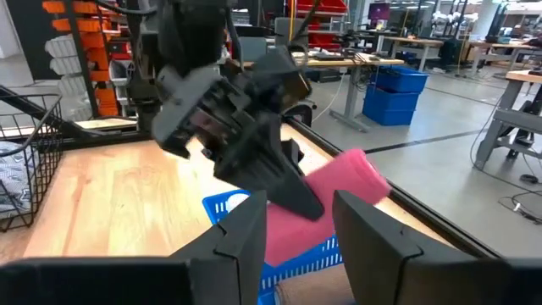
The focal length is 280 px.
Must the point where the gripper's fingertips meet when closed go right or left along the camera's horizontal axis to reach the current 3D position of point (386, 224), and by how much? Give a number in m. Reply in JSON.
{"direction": "right", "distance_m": 0.021}

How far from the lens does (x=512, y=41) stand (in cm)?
444.4

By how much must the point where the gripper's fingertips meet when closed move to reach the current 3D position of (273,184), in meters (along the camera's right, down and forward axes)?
(-0.009, 0.004, 0.091)

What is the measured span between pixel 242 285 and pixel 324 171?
14.2 cm

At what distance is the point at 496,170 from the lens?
7.682 ft

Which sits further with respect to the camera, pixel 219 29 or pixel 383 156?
pixel 383 156

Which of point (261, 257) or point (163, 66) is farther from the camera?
point (163, 66)

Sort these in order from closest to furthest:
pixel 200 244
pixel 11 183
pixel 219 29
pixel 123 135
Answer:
pixel 200 244 → pixel 219 29 → pixel 11 183 → pixel 123 135

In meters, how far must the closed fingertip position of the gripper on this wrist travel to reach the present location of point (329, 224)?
0.097

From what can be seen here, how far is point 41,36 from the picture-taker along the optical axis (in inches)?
109.14

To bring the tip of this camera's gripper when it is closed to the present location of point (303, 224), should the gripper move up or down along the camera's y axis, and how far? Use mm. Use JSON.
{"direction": "down", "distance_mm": 32}

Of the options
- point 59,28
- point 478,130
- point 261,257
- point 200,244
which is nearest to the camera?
point 200,244

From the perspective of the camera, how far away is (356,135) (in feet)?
9.334

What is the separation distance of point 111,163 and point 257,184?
0.470 meters

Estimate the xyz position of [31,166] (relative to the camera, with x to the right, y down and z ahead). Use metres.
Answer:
(-0.381, 0.021, 0.431)

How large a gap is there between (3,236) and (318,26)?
4491mm

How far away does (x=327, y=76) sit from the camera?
4.039 meters

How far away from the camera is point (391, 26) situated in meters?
4.973

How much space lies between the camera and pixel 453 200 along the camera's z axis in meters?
1.909

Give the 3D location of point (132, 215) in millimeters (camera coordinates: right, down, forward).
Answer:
(-213, 95, 418)

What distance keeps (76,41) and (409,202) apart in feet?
8.360

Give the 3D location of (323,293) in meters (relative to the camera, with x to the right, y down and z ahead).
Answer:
(0.052, 0.142, 0.277)

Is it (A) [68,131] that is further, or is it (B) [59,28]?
(B) [59,28]

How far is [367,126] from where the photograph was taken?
2986mm

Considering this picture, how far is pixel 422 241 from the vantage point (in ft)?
0.211

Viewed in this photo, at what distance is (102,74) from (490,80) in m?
6.646

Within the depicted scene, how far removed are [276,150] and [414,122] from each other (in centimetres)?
355.6
